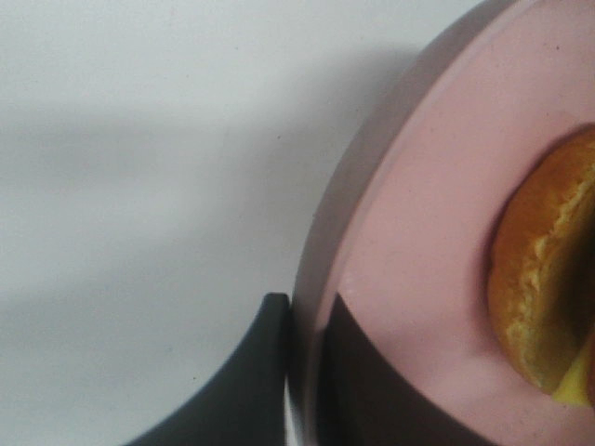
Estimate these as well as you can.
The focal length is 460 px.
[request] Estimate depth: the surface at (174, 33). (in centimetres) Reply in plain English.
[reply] Relative to the camera, the surface at (174, 33) sits at a depth of 17.9 centimetres.
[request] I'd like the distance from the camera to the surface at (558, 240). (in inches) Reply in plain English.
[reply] The surface at (558, 240) is at a depth of 5.0 inches.
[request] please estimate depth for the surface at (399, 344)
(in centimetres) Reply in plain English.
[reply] Relative to the camera, the surface at (399, 344) sits at a depth of 12.9 centimetres.
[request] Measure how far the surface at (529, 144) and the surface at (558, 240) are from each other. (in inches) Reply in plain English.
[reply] As the crow flies, the surface at (529, 144) to the surface at (558, 240) is 1.1 inches.
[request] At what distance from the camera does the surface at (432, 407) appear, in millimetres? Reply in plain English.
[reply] The surface at (432, 407) has a depth from the camera of 71 millimetres.
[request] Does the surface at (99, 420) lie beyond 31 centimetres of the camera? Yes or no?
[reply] no
